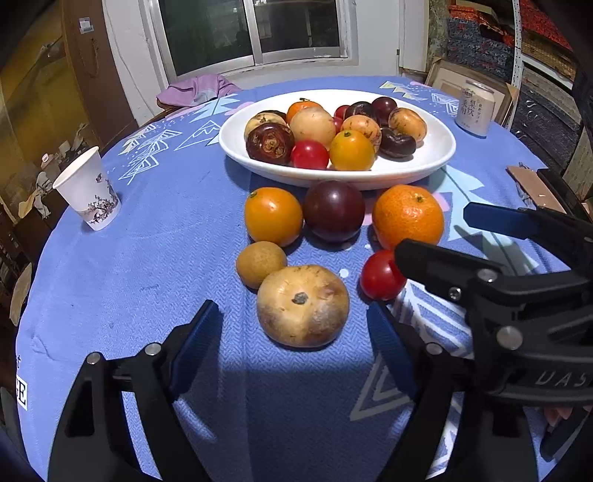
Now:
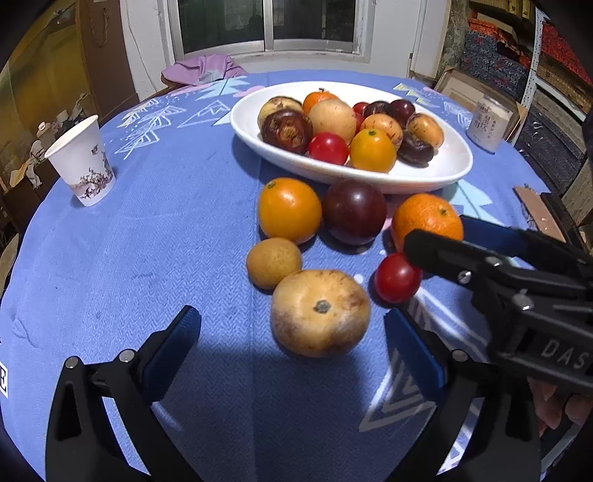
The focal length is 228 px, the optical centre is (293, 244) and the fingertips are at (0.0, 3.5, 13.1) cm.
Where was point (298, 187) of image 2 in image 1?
[278, 194]
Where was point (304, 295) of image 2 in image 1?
[283, 289]
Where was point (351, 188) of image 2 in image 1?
[326, 189]
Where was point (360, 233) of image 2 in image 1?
[339, 230]
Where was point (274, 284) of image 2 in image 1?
[259, 282]
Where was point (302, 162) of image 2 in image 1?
[283, 171]
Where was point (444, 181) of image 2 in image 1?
[425, 170]
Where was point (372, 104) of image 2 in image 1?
[352, 106]
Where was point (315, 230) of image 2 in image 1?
[297, 231]
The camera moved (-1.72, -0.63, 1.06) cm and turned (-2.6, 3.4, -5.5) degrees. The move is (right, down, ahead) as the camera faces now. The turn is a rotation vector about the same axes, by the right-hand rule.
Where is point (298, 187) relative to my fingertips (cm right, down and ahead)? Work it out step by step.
In image 1: (278, 194)
Lens distortion: small
Corrected for the turn = (278, 194) rotated by (2.6, -3.4, 5.5) degrees = (270, 181)
Shift in x = 270 − 298 = -28 px
Pixels from centre = 270 − 293 = -23 px
Depth = (focal length × move right − pixels from centre × move ahead) / shift = (228 × (-1.72) − (-23) × 1.06) / (-28) = (-392.16 − (-24.38)) / (-28) = -367.78 / (-28) = 13.1 cm
Right of the camera = (x − centre x) × depth / focal length = (298 − 293) × 13.1 / 228 = 0.3 cm
Down from the camera = (y − centre y) × depth / focal length = (187 − 244) × 13.1 / 228 = -3.3 cm
From the fingertips = (right, down, depth) − fingertips = (0.3, -3.3, 13.1) − (0.0, 3.5, 13.1) = (0.3, -6.8, 0.0) cm
Between the fingers? no
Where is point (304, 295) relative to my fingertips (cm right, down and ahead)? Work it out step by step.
In image 1: (283, 289)
Lens distortion: small
Corrected for the turn = (283, 289) rotated by (2.6, -3.4, 5.5) degrees = (266, 277)
Shift in x = 266 − 304 = -38 px
Pixels from centre = 266 − 293 = -27 px
Depth = (focal length × move right − pixels from centre × move ahead) / shift = (228 × (-1.72) − (-27) × 1.06) / (-38) = (-392.16 − (-28.62)) / (-38) = -363.54 / (-38) = 9.6 cm
Right of the camera = (x − centre x) × depth / focal length = (304 − 293) × 9.6 / 228 = 0.5 cm
Down from the camera = (y − centre y) × depth / focal length = (295 − 244) × 9.6 / 228 = 2.1 cm
From the fingertips = (right, down, depth) − fingertips = (0.5, 2.1, 9.6) − (0.0, 3.5, 13.1) = (0.5, -1.4, -3.5) cm
Between the fingers? no
